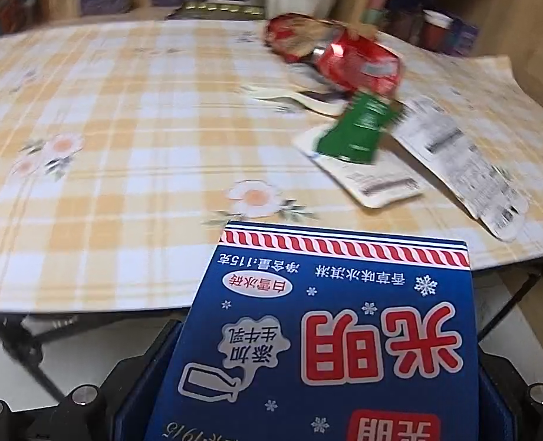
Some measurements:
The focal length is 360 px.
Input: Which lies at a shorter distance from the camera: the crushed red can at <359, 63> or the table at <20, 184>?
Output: the table
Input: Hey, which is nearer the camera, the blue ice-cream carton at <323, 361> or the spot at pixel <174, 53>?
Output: the blue ice-cream carton at <323, 361>
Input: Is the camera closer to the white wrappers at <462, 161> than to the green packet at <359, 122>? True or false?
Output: false
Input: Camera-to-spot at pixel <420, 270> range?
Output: 0.089 metres
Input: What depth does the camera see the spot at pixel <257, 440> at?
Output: 0.070 metres
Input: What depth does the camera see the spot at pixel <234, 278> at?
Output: 0.097 metres
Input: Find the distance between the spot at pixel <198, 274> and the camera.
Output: 0.203 metres
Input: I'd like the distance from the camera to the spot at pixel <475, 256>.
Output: 0.248 metres
